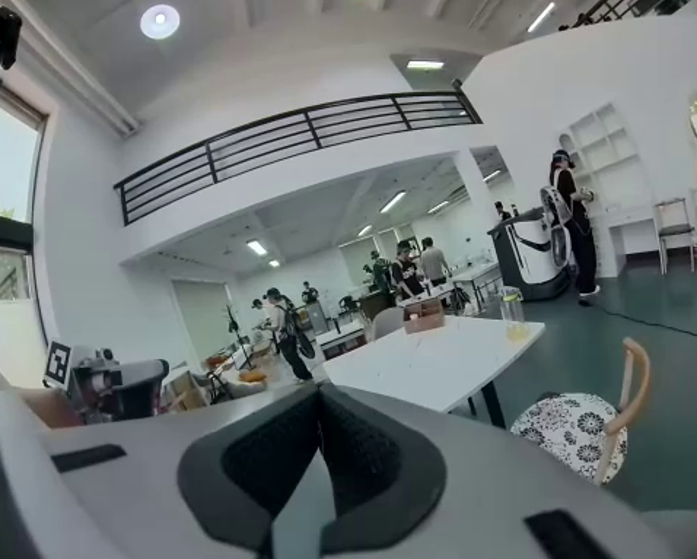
**Locate any table and estimate the distance from the camera (m).**
column 436, row 356, 0.77 m

**Where in the image do you see any box, and how far from the camera (in m)?**
column 423, row 315, 1.12 m

